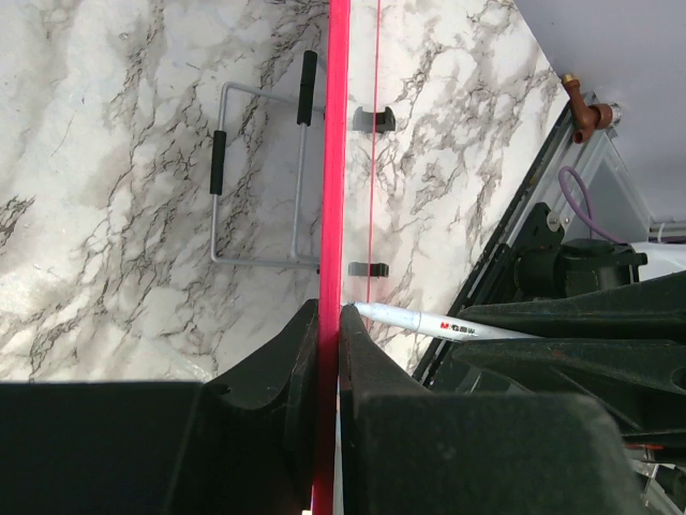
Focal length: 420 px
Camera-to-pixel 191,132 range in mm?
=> about 345 millimetres
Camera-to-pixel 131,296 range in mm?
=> about 325 millimetres
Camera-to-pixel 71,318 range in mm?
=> about 304 millimetres
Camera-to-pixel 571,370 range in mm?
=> about 165 millimetres
